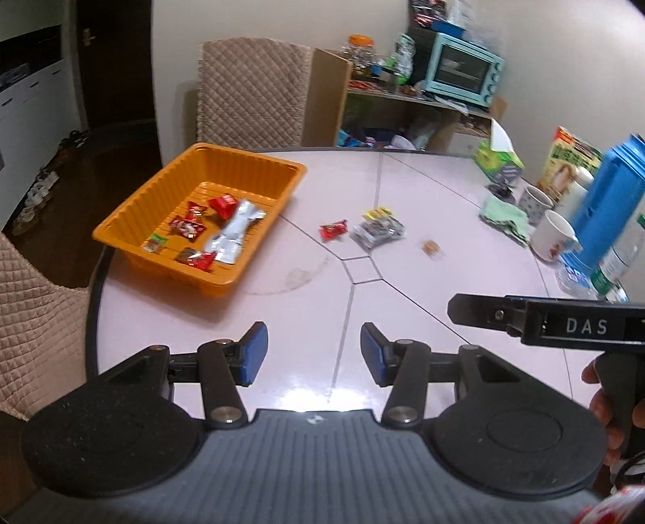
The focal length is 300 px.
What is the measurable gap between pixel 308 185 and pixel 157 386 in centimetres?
52.0

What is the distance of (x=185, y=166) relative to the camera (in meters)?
0.461

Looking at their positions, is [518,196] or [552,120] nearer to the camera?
[518,196]

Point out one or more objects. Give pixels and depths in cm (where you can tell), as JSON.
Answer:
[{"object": "green cloth", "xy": [506, 216], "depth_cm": 55.6}, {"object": "tissue box", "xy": [498, 161], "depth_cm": 69.2}, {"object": "orange tray", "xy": [133, 214], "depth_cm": 36.8}, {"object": "grey snack pack", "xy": [378, 231], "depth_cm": 45.0}, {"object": "blue jug", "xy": [605, 202]}, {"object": "silver packet", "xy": [236, 232], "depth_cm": 40.7}]

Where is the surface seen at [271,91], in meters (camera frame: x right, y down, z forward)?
(-0.171, -0.647, 1.059)

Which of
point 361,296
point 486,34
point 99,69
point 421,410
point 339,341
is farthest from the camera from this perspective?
point 99,69

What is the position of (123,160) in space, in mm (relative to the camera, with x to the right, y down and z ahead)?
(-1479, -728, 1897)

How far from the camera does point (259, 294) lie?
370mm

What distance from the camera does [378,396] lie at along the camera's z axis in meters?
0.294

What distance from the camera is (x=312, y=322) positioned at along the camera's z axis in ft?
1.156

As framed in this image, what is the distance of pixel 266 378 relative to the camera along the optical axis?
29.5 cm

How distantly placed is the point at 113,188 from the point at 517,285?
7.055ft

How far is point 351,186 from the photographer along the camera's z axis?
0.580 metres

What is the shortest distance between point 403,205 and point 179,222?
15.89 inches

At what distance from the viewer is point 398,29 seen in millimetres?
1134

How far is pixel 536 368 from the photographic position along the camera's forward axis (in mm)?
328

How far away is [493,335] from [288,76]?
111.7 cm

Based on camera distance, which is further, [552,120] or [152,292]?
[552,120]
